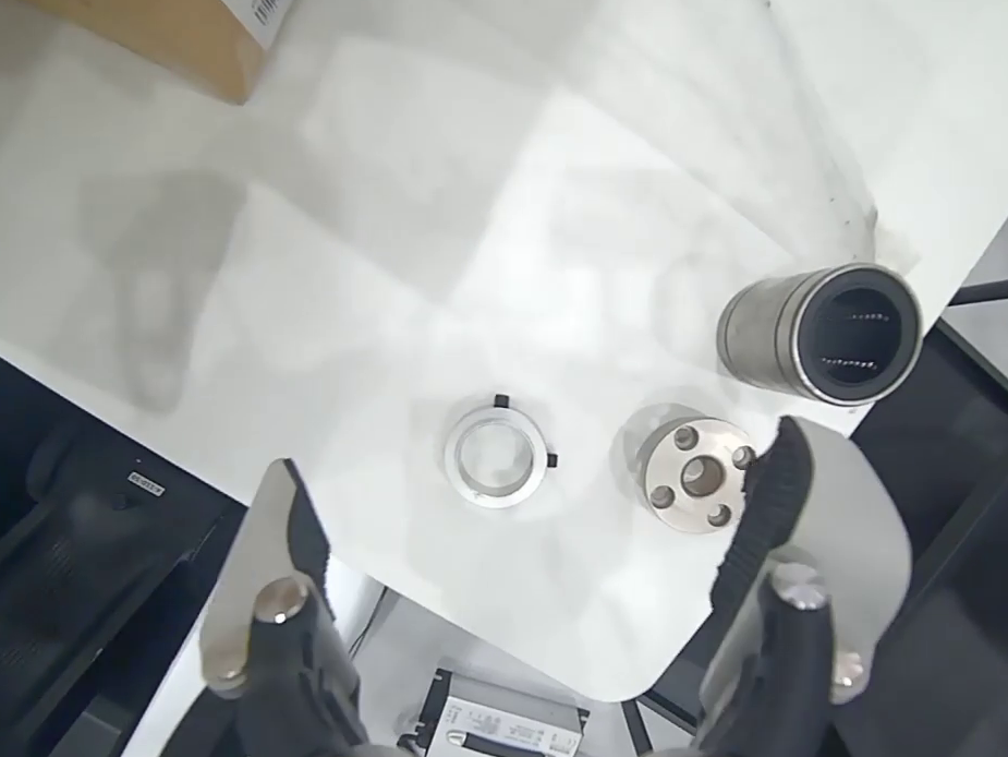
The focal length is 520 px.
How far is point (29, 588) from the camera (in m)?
0.51
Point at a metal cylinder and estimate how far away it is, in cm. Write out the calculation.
Location: (839, 335)
Edges: (722, 358), (921, 322)
Apparent size = √((921 - 722)² + (358 - 322)²) = 202 px
Actual size ≈ 8.0 cm
Distance from the camera = focal length · actual size / apparent size = 520 · 8.0 / 202 = 20.6 cm
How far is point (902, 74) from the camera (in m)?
0.23
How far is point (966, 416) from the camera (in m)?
0.86
